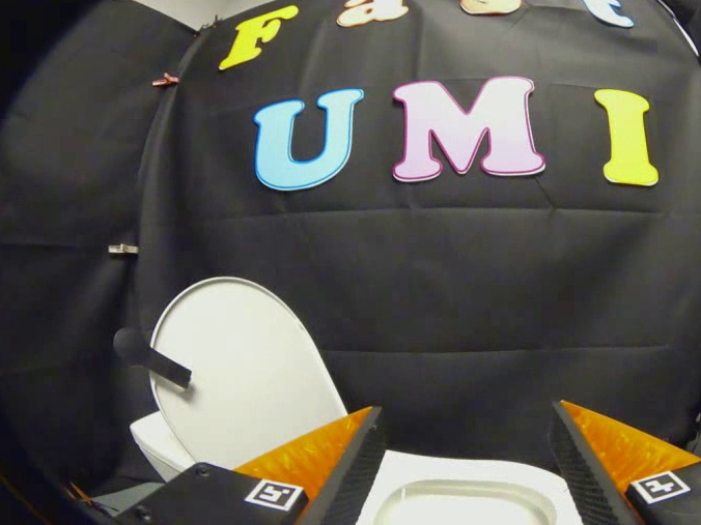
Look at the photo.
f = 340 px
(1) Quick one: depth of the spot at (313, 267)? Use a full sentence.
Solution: Looking through the camera, the spot at (313, 267) is about 33.9 inches away.
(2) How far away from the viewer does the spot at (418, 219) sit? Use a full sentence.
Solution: The spot at (418, 219) sits 30.5 inches from the camera.
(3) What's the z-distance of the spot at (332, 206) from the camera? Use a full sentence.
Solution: In this image, the depth of the spot at (332, 206) is roughly 33.3 inches.
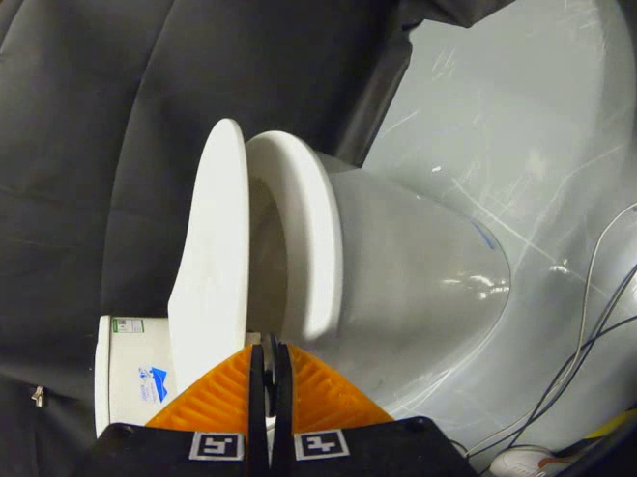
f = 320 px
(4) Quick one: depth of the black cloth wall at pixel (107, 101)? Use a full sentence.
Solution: Looking through the camera, the black cloth wall at pixel (107, 101) is about 18.2 inches away.
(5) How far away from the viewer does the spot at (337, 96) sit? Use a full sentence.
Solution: The spot at (337, 96) sits 26.2 inches from the camera.
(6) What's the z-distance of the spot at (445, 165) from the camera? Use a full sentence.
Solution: In this image, the depth of the spot at (445, 165) is roughly 18.4 inches.
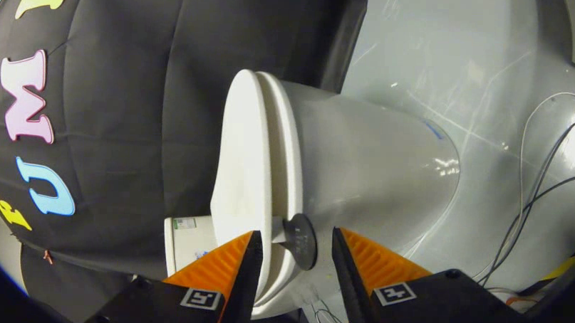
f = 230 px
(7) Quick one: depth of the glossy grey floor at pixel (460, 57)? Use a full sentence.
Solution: Looking through the camera, the glossy grey floor at pixel (460, 57) is about 11.0 inches away.
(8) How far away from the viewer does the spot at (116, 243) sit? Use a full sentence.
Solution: The spot at (116, 243) sits 32.8 inches from the camera.
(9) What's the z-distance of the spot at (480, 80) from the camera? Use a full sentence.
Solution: In this image, the depth of the spot at (480, 80) is roughly 9.8 inches.
